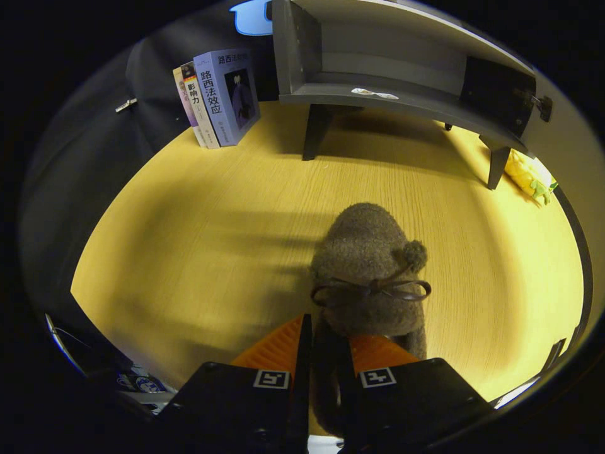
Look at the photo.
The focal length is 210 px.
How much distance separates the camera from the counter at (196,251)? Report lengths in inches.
about 8.9in
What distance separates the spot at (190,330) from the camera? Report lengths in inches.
about 6.8in
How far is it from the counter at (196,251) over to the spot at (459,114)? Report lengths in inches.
about 15.4in
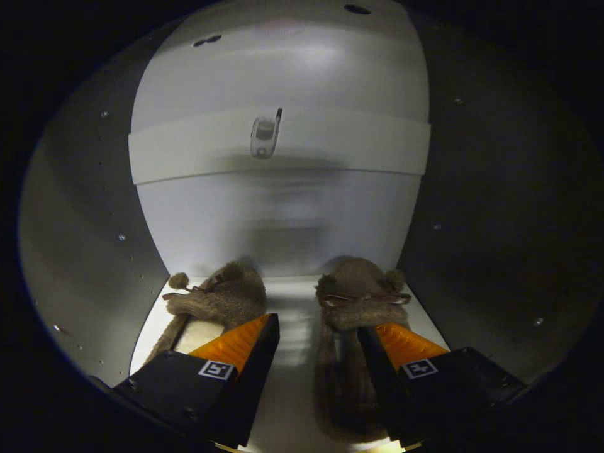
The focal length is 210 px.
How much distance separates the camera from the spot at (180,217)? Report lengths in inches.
about 8.0in
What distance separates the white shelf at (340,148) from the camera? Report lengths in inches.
about 7.1in
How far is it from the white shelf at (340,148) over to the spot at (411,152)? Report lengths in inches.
about 3.1in
